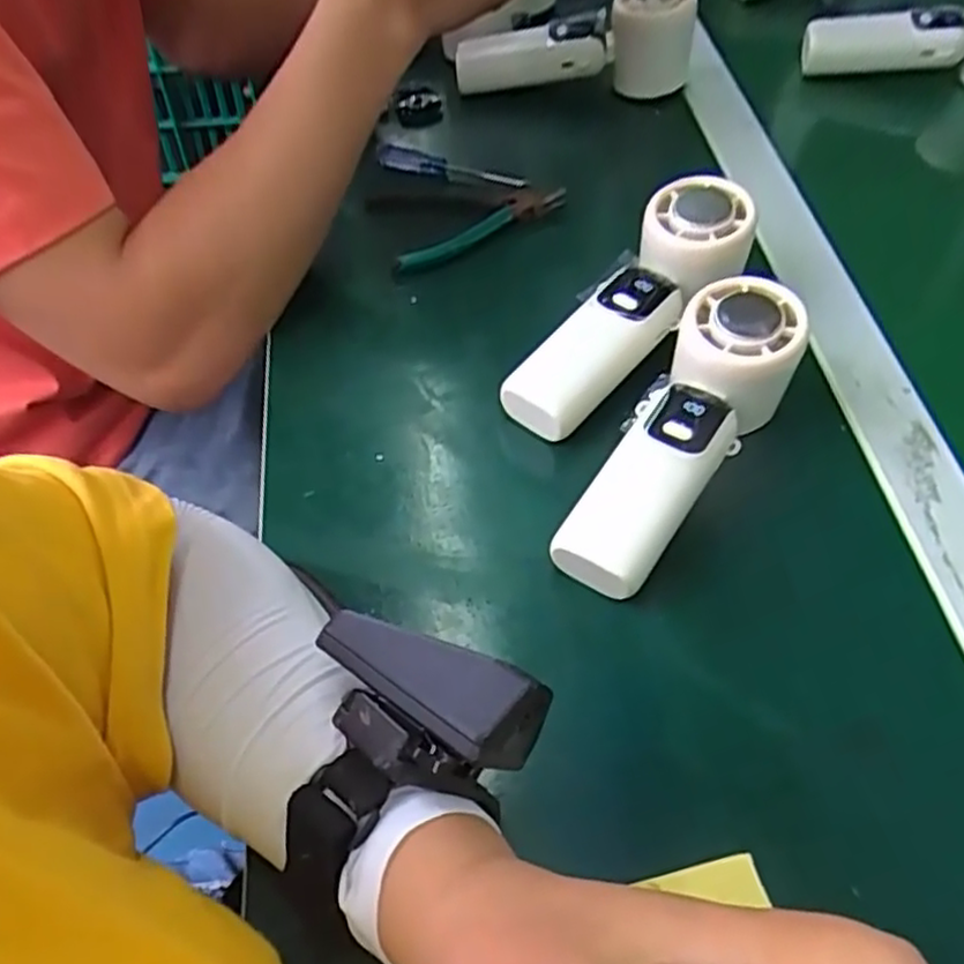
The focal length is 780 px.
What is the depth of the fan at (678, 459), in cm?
36.2
